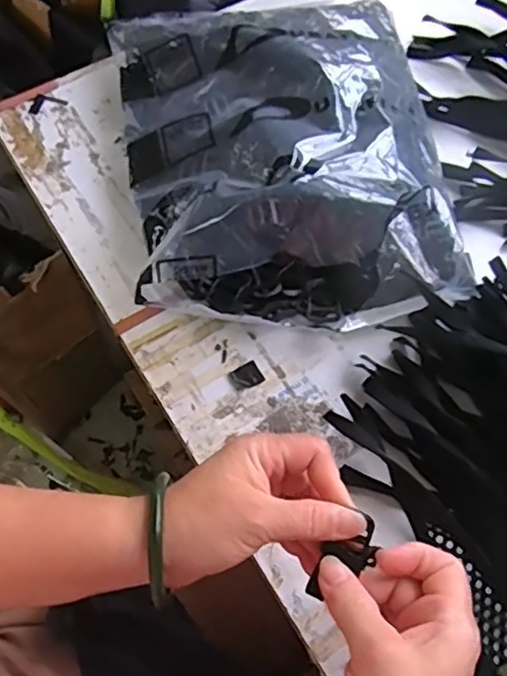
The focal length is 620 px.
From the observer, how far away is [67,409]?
4.002 ft

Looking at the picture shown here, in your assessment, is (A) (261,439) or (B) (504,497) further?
(B) (504,497)

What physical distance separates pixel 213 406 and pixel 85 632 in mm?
185

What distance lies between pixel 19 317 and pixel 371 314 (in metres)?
0.523

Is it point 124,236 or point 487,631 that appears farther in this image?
point 124,236

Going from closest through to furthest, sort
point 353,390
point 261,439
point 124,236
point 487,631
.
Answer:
point 261,439, point 487,631, point 353,390, point 124,236

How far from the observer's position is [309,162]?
0.453m

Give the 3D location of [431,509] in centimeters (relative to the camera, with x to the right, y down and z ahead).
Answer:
(12.4, 11.9, 42.7)

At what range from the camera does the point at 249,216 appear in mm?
488

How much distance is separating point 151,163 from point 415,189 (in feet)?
0.720

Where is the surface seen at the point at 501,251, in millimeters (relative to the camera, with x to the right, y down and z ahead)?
(214, -75, 536)

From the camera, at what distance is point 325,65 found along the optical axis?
1.684ft

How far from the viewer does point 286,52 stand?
0.531 metres

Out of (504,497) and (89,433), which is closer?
(504,497)

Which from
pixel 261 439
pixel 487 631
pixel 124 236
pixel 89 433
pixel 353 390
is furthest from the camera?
pixel 89 433

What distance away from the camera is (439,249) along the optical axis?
49.2 centimetres

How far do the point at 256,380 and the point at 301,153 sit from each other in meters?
0.174

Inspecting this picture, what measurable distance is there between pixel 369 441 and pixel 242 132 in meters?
0.261

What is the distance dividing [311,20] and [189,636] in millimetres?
520

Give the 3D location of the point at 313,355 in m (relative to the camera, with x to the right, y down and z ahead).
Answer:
(0.048, 0.014, 0.489)

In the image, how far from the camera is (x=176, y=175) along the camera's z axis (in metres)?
0.509

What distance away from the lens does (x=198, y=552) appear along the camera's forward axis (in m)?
0.316

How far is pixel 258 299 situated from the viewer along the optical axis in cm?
48.4
